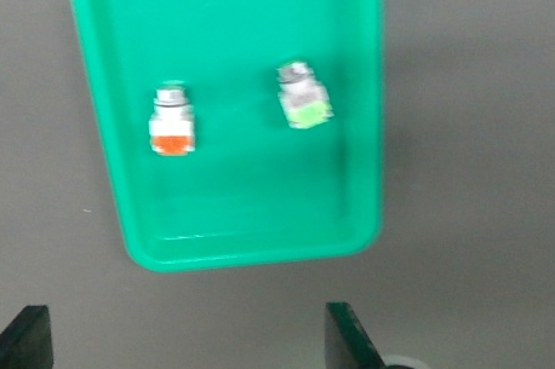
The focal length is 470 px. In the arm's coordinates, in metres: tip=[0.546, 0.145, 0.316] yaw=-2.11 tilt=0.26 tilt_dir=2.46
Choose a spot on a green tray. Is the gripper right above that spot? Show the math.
Green tray: at (200, 6)
Where the gripper would land: (220, 111)
Error right in the image ≈ -0.016 m
Error up in the image ≈ 0.101 m
Image right, in the arm's axes = (cos(yaw), sin(yaw)) = (cos(-2.11), sin(-2.11)) = (-0.513, -0.858)
Image up, in the arm's axes = (-sin(yaw), cos(yaw)) = (0.858, -0.513)
Move = error right × image right + error up × image up = -0.016 × (-0.513, -0.858) + 0.101 × (0.858, -0.513) = (0.095, -0.038) m
Target = tip + move = (0.546, 0.145) + (0.095, -0.038) = (0.641, 0.107) m
Length of the move = √(0.095² + (-0.038)²) = 0.102 m
Lined up (within 0.02 m)? 0.102 ≥ 0.02, so no
